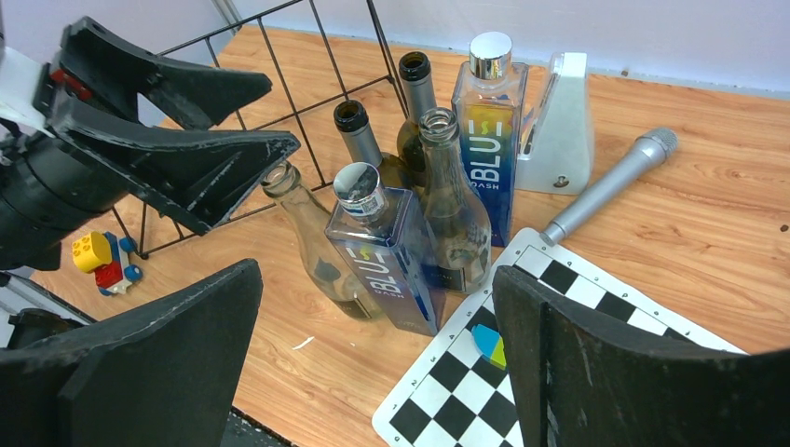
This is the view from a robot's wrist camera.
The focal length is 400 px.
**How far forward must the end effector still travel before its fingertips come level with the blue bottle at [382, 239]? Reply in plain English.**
9.5 centimetres or so.

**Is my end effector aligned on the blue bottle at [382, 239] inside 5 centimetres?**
nope

